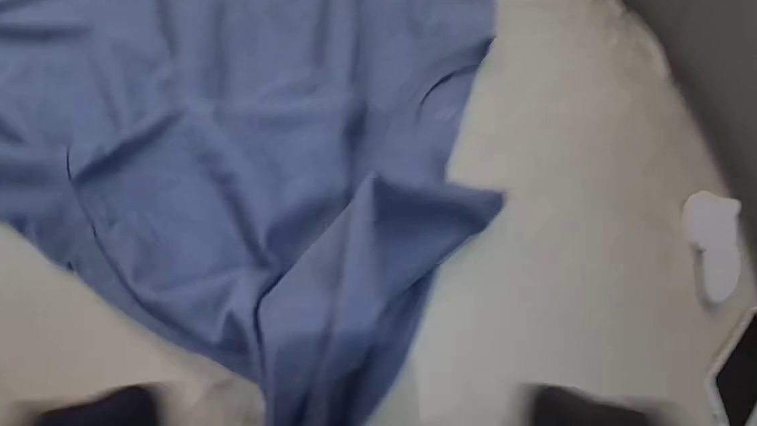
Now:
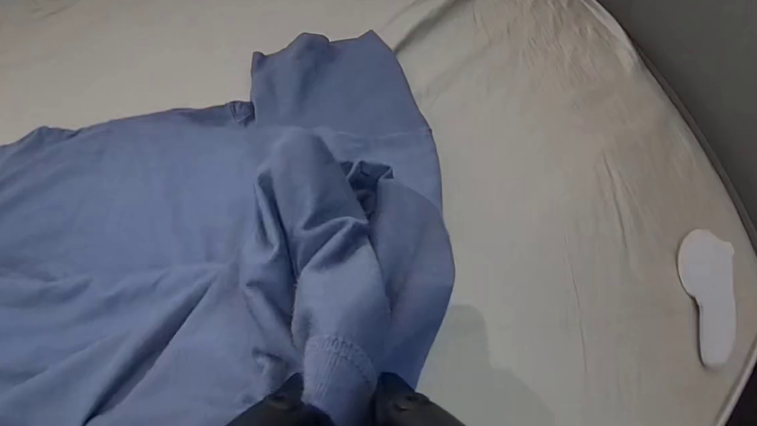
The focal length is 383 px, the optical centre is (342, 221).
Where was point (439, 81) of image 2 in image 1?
[506, 3]
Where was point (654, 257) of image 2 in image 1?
[667, 191]
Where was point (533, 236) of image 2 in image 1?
[572, 120]
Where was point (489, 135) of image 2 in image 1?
[542, 48]
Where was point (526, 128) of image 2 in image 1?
[572, 59]
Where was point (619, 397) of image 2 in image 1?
[638, 276]
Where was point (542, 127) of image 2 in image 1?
[585, 66]
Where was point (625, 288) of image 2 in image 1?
[643, 195]
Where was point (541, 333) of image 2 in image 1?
[575, 185]
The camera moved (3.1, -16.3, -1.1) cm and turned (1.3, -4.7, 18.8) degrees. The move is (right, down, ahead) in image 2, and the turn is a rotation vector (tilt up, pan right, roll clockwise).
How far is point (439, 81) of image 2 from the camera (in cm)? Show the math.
In image 1: (506, 3)
Lens distortion: too large to triangulate
Depth by eye ≈ 40.5 cm
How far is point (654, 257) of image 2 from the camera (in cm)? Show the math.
In image 1: (667, 191)
Lens distortion: too large to triangulate
Depth by eye ≈ 27.6 cm
